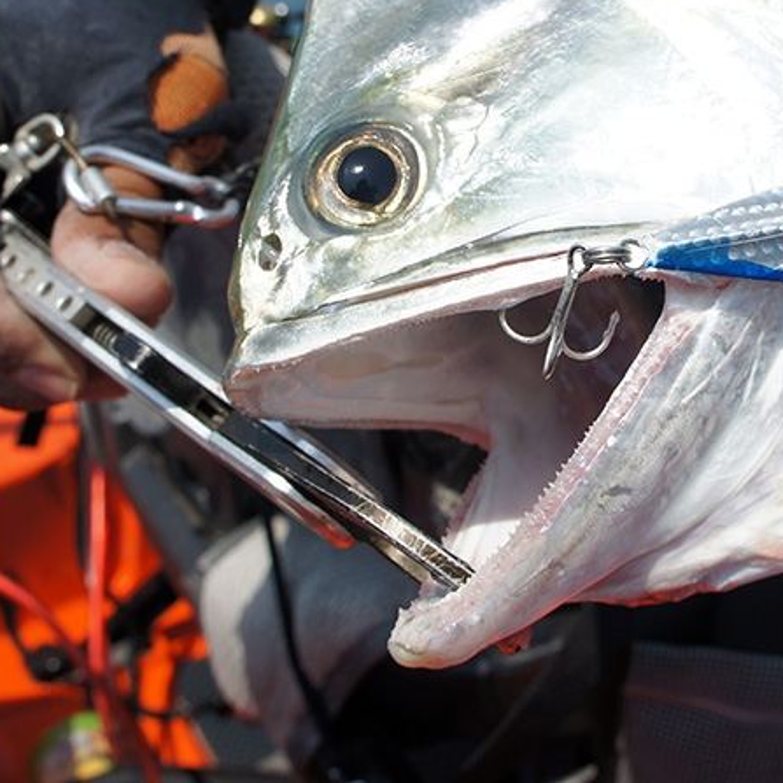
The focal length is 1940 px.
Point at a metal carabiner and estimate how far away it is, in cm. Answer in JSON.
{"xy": [118, 204], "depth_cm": 45.0}
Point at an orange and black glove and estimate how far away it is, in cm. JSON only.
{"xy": [2, 69], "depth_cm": 47.9}
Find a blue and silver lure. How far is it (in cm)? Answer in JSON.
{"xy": [780, 242], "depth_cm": 37.2}
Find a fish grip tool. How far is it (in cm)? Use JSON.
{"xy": [197, 389], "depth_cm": 42.8}
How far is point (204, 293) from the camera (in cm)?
58.7
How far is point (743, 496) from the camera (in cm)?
38.7
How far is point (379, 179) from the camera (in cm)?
39.0
